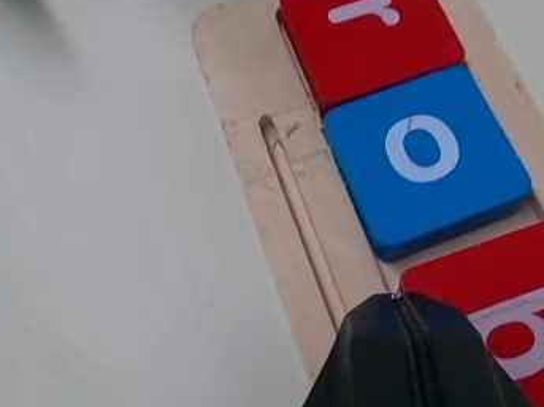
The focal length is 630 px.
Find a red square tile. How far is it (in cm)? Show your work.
Location: (367, 27)
Edge pixels: (295, 53), (439, 2)
Apparent span = √((439 - 295)² + (53 - 2)²) = 153 px
Physical span ≈ 3.4 cm
Distance from the camera = focal length · physical span / apparent span = 630 · 3.4 / 153 = 14.0 cm
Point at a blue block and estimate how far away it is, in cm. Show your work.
Location: (430, 168)
Edge pixels: (350, 190), (501, 128)
Apparent span = √((501 - 350)² + (190 - 128)²) = 163 px
Physical span ≈ 3.3 cm
Distance from the camera = focal length · physical span / apparent span = 630 · 3.3 / 163 = 12.8 cm
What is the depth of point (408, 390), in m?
0.069
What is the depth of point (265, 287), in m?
0.129
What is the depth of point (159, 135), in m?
0.142
